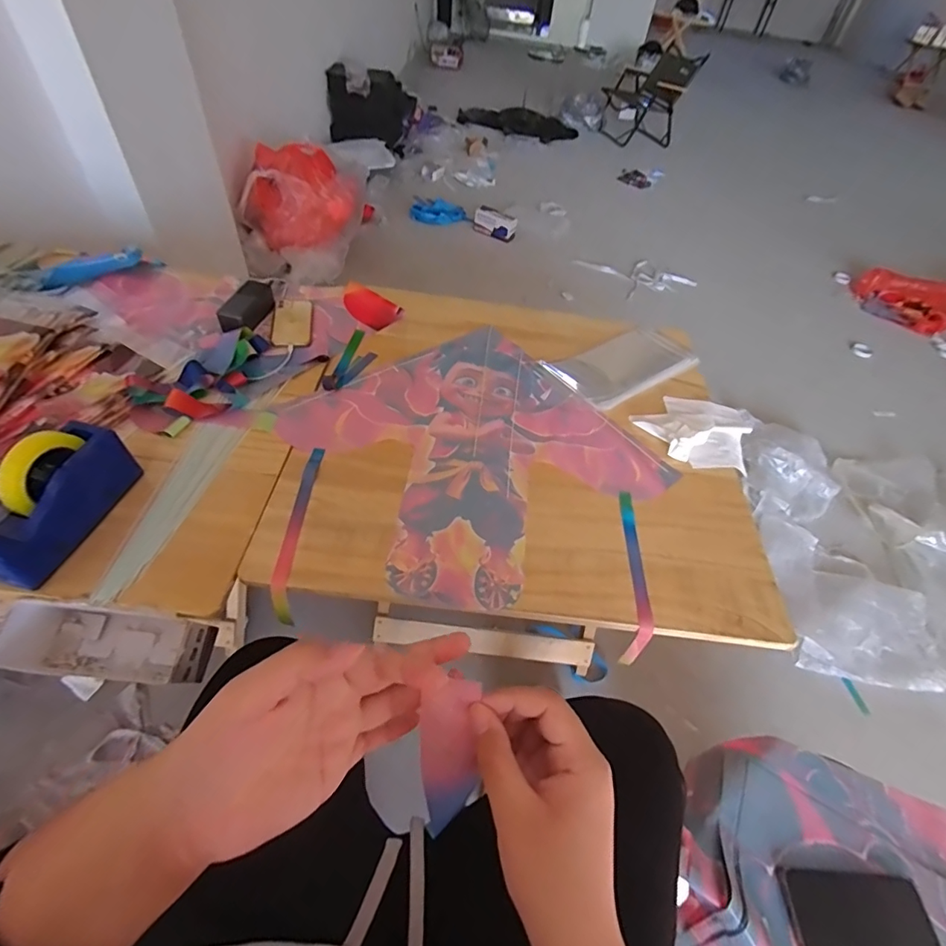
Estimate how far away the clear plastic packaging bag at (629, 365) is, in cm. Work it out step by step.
Edges: (541, 365), (697, 359)
Physical span ≈ 33.3 cm
Span in pixels = √((697 - 541)² + (365 - 359)²) = 156 px
Focal length ≈ 480 px
Depth = focal length · physical span / span in pixels = 480 · 33.3 / 156 = 102.5 cm
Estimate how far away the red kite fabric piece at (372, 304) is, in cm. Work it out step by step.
Edges: (345, 289), (397, 319)
Physical span ≈ 13.7 cm
Span in pixels = √((397 - 345)² + (319 - 289)²) = 60 px
Depth = focal length · physical span / span in pixels = 480 · 13.7 / 60 = 109.6 cm
